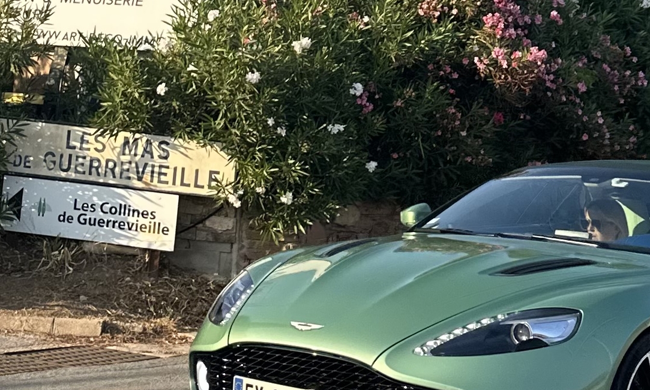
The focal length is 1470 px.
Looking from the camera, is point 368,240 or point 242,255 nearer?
point 368,240

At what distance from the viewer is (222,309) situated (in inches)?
226

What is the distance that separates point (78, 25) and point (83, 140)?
4.22 metres

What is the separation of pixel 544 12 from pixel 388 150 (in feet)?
7.21

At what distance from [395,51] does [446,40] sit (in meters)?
0.61

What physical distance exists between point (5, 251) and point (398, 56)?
3678 mm

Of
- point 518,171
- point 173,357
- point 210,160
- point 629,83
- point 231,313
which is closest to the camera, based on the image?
point 231,313

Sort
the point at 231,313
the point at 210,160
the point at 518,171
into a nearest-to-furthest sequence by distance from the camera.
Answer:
the point at 231,313 < the point at 518,171 < the point at 210,160

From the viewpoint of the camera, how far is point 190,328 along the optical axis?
436 inches

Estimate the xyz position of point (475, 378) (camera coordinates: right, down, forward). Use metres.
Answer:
(0.50, 0.62, 4.92)

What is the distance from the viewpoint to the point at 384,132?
41.7ft

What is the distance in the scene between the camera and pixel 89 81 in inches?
511

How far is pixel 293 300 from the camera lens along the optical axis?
546 cm

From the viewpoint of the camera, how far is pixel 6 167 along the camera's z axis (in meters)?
12.2

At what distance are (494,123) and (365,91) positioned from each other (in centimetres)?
151

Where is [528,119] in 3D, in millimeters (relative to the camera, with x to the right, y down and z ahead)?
(1912, -712, 13854)

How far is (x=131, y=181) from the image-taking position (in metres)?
12.1

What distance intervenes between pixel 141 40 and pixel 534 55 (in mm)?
3449

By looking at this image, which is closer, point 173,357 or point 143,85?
point 173,357

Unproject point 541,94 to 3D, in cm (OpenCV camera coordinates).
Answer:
(196, -91, 1336)

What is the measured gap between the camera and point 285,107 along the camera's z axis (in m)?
11.8

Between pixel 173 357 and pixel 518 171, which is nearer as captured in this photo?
pixel 518 171

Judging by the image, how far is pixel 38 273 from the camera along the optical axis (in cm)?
1186
